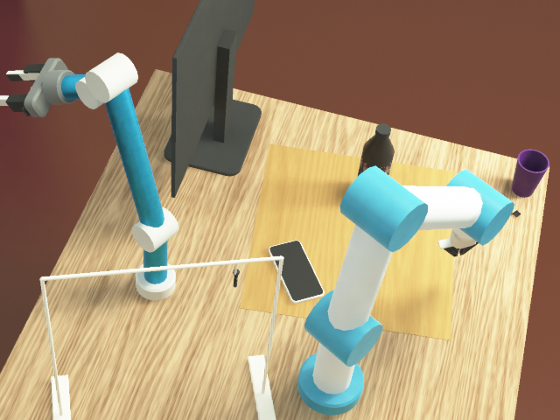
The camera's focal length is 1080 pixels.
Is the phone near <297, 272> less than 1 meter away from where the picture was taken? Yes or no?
No
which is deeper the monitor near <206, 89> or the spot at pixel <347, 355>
The monitor near <206, 89> is further away.
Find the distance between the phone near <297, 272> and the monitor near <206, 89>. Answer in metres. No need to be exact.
It comes to 0.4 meters.
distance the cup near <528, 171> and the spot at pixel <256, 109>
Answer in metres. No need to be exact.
Roughly 0.6 meters in a straight line.
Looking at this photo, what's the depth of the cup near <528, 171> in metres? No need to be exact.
About 2.3 meters from the camera.
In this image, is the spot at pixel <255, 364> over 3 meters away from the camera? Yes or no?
No
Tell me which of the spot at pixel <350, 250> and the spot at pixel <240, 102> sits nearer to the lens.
The spot at pixel <350, 250> is nearer.
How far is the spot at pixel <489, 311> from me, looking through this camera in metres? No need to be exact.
Close to 2.1 meters.
